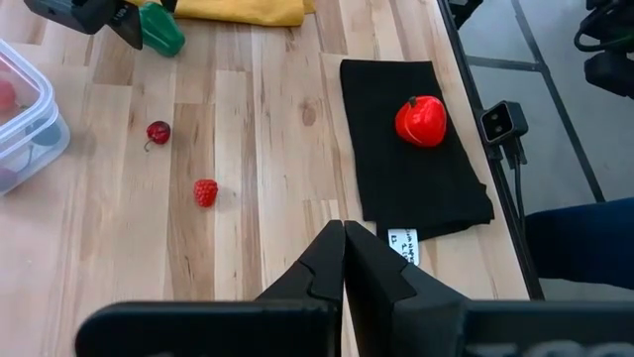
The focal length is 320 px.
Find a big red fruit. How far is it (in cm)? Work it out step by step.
Position in the image: (421, 115)
Edges: (395, 121), (446, 121)
Size in the image = 446 − 395 = 51 px
Real size ≈ 5.9 cm
Distance from the camera = focal length × real size / size in the image = 320 × 5.9 / 51 = 37.0 cm
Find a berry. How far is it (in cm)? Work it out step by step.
Position in the image: (205, 186)
Edges: (206, 179), (206, 206)
Size in the image = 206 − 179 = 27 px
Real size ≈ 2.6 cm
Distance from the camera = focal length × real size / size in the image = 320 × 2.6 / 27 = 30.8 cm
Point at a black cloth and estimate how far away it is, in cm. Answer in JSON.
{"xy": [421, 188], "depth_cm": 37.9}
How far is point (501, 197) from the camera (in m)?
0.425
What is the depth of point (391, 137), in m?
0.401
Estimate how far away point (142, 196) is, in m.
0.312
